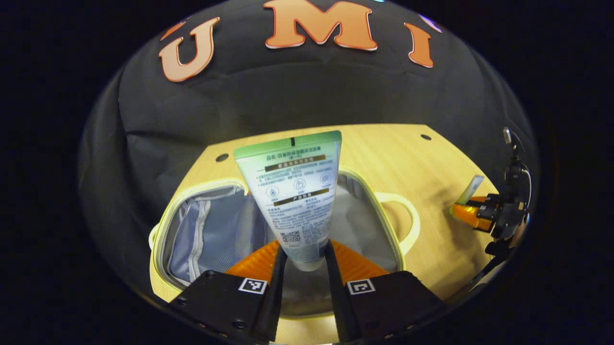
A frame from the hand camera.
the surface at (365,246) / the tabletop seen at (383,153) distance = 0.371 m
the tabletop seen at (383,153) observed depth = 0.468 m
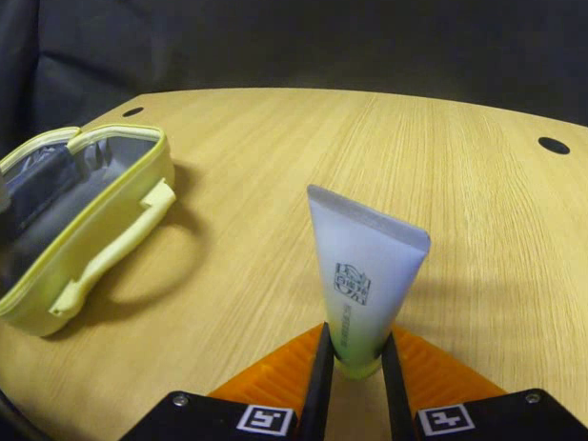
the surface at (523,361) / the small tube seen at (364,282) distance = 0.173 m
the surface at (523,361) observed depth = 0.147 m
